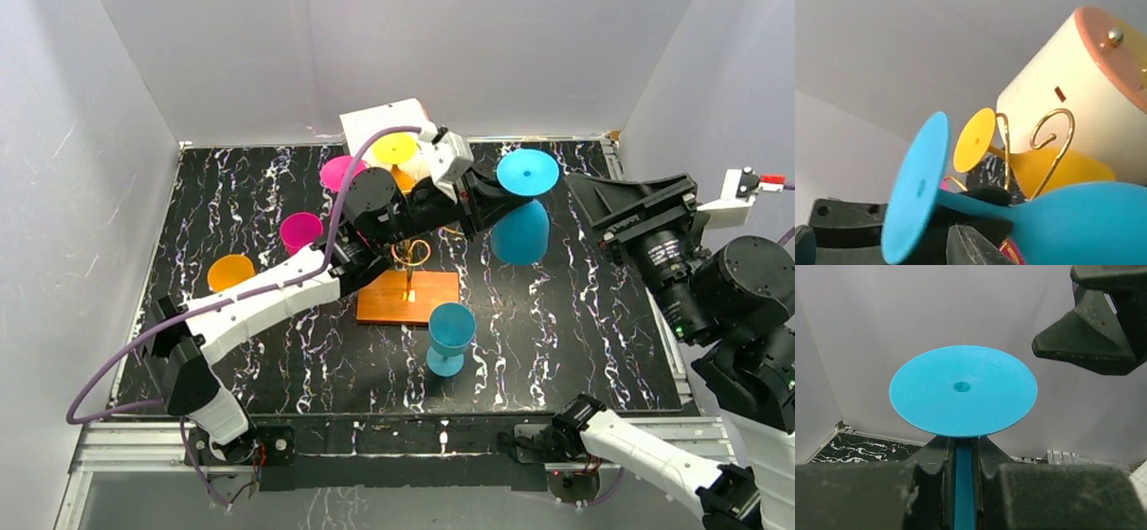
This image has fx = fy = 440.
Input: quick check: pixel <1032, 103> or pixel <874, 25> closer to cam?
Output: pixel <1032, 103>
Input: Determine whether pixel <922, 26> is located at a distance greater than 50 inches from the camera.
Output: nope
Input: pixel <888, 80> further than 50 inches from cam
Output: nope
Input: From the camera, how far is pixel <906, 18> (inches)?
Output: 33.8 inches.
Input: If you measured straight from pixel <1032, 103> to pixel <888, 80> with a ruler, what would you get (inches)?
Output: Roughly 19.0 inches.
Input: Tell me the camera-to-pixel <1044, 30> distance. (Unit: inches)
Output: Somewhere near 33.8 inches.
